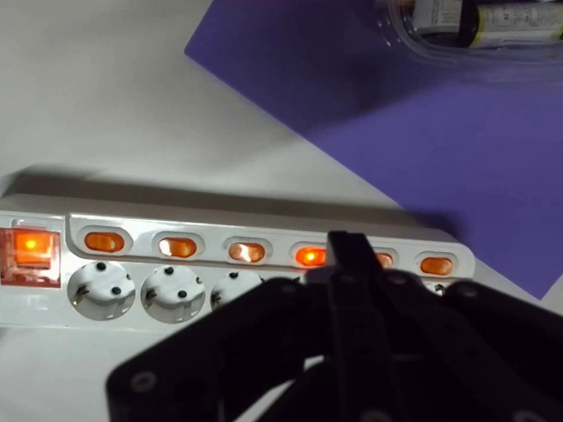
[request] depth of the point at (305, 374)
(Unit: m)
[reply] about 0.093 m
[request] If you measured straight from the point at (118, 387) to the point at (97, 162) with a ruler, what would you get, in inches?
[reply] about 8.7 in
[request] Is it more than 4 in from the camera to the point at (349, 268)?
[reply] yep
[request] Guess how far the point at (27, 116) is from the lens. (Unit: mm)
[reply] about 259 mm
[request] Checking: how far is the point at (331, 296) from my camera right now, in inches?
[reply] about 4.6 in
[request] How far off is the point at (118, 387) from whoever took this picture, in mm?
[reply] about 81 mm
